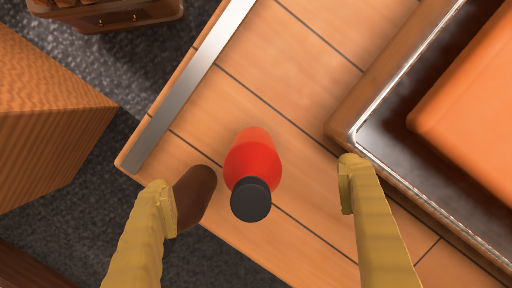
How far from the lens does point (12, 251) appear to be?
145.0 centimetres

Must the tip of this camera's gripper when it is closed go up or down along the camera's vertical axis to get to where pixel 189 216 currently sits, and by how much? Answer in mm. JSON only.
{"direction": "down", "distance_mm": 50}

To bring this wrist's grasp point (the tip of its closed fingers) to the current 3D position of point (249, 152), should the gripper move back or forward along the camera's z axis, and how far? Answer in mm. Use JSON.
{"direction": "forward", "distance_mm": 46}

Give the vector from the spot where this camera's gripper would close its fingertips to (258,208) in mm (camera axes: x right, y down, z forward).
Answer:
(2, 13, -20)

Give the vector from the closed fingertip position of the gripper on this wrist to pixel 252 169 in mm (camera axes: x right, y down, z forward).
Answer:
(-3, -14, 22)

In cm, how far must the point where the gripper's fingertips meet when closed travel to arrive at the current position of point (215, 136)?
24.9

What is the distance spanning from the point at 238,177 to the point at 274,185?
0.157 ft

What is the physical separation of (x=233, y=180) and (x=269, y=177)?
0.119 feet

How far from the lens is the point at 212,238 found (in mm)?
1474

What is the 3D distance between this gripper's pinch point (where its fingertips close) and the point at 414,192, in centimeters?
24.0

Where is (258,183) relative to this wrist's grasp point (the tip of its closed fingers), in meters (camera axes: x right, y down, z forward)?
(0.002, -0.006, -0.018)

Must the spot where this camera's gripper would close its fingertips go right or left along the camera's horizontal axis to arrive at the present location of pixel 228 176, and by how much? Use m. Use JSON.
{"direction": "left", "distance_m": 0.029}

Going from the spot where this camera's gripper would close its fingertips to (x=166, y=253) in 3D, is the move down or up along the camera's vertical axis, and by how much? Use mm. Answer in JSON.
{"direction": "down", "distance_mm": 71}

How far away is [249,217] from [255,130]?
0.664ft

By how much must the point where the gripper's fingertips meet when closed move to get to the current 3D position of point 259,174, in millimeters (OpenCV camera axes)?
(3, -10, 18)

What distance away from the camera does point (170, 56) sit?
130.2 cm

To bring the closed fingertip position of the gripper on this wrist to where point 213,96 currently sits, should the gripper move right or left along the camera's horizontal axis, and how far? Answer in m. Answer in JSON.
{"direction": "left", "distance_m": 0.073}

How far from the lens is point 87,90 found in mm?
1192

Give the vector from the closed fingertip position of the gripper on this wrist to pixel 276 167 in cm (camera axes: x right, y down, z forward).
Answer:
(2.2, -1.3, 5.2)

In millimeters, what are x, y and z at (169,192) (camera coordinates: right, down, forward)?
(-68, 38, 206)
